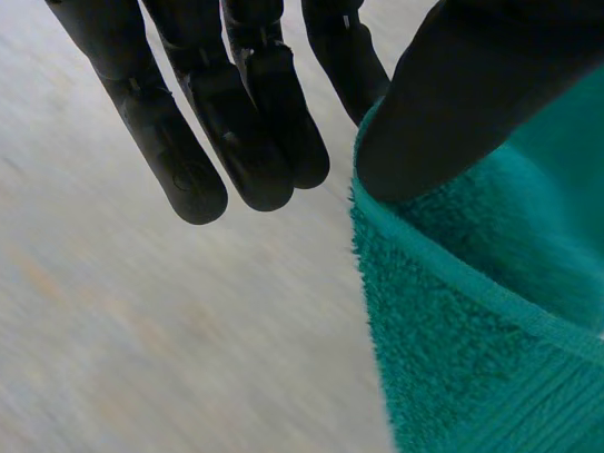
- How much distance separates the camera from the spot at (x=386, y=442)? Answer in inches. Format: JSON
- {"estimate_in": 20.7}
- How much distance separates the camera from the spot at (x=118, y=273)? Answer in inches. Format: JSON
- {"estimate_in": 22.4}
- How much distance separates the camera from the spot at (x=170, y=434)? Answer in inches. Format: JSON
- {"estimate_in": 20.7}
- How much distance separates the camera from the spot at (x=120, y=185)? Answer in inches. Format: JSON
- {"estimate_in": 23.4}
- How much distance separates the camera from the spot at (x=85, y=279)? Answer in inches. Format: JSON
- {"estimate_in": 22.3}
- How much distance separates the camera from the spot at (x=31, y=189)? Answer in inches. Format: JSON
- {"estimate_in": 23.3}
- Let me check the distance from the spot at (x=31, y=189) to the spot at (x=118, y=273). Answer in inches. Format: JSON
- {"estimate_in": 6.7}
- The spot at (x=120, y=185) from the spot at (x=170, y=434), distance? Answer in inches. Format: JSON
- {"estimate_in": 12.7}
